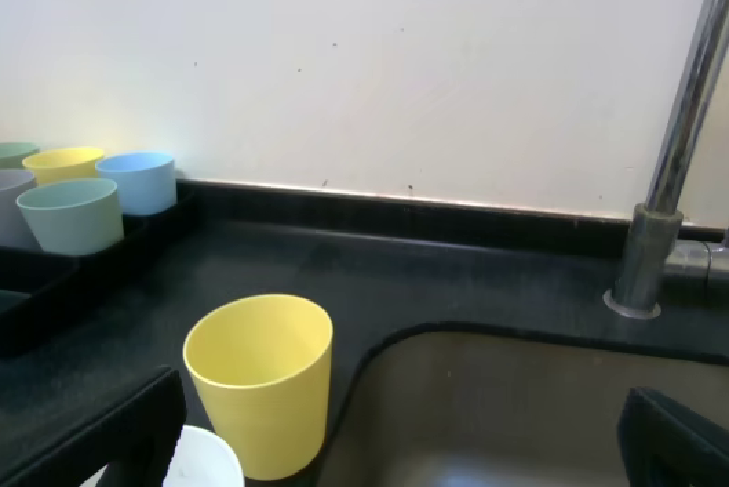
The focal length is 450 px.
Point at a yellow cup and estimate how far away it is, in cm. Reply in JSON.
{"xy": [258, 344], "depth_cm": 27.8}
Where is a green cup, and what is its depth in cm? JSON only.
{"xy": [70, 209], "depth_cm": 38.6}
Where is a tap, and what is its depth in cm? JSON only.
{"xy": [656, 257], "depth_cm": 38.1}
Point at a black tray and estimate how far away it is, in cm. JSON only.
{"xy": [37, 306], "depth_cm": 34.8}
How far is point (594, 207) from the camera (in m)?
0.493
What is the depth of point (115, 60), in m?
0.514
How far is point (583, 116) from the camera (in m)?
0.455
